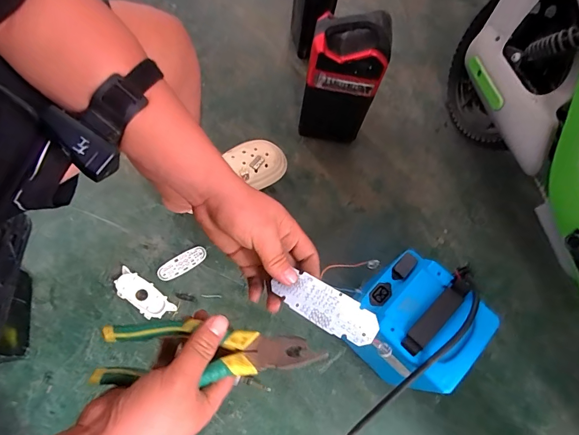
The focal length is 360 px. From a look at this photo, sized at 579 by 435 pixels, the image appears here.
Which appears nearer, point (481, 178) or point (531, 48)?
point (531, 48)

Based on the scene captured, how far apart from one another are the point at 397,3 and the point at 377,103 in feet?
1.553

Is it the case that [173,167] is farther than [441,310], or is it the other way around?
[441,310]

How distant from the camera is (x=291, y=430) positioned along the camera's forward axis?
71.8cm

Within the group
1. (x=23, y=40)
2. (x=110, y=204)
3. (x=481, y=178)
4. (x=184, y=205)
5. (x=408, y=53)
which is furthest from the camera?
(x=408, y=53)

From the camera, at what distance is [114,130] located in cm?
32.2

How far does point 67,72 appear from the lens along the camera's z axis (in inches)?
11.90

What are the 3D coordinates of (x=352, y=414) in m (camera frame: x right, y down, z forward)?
(0.129, 0.400, 0.730)

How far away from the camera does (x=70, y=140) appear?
1.010ft

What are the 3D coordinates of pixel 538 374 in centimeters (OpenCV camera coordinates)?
(53.5, 33.6, 77.1)

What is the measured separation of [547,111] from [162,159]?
72.8 centimetres

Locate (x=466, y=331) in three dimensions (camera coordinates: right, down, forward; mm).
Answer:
(273, 175, 553)

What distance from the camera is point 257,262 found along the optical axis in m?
0.377

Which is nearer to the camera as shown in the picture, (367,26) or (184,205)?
(367,26)

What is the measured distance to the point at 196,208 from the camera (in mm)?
347

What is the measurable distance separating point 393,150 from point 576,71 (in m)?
0.411

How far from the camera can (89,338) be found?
2.469 feet

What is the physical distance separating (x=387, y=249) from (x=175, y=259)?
50.6 cm

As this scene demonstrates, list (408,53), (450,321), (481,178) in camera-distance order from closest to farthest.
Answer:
(450,321), (481,178), (408,53)

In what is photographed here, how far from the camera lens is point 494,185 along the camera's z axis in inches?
37.89

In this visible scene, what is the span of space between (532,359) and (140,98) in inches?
35.09

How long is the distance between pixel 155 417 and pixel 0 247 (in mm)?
472

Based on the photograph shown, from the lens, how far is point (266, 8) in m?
1.113
